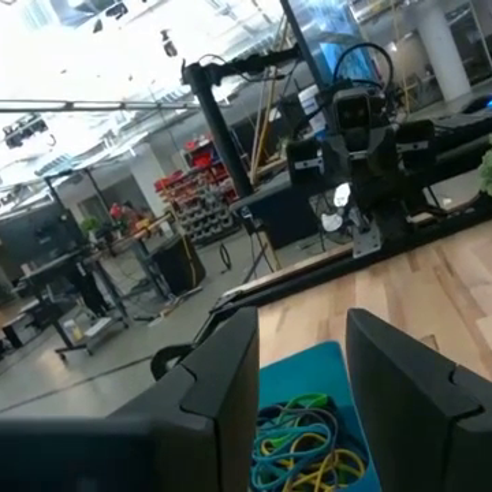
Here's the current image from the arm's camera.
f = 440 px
Move the jaws to point at the blue bin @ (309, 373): how far each way?
(A) 27 millimeters to the left; 166 millimeters up (B) 27 millimeters to the right; 166 millimeters up (C) 27 millimeters to the right; 166 millimeters down (D) 27 millimeters to the left; 166 millimeters down
(C) 27 millimeters to the right; 166 millimeters down
Would the gripper still be short of the blue bin after advancing 100 millimeters in the direction it points?
(A) Yes (B) No
(A) Yes
